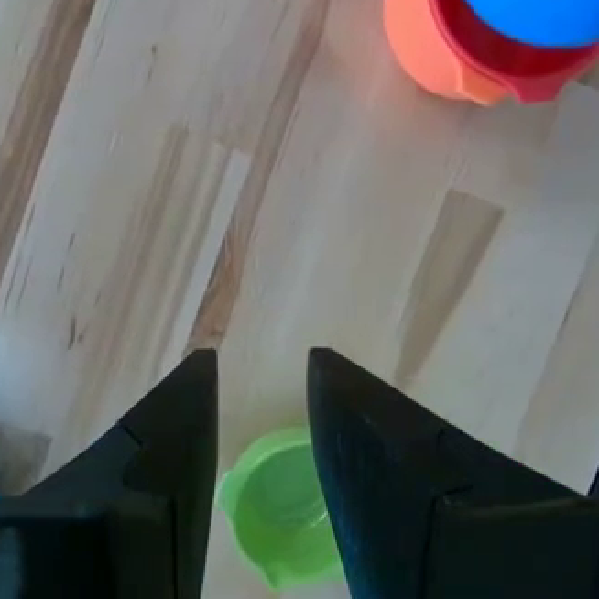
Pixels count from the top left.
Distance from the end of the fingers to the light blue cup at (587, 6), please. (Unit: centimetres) 15.0 cm
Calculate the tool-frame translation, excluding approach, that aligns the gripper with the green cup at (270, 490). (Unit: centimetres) 1.5 cm right, 13.2 cm down
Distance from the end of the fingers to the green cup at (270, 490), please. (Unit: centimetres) 18.4 cm
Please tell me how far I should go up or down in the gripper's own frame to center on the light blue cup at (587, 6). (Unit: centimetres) 7.0 cm up
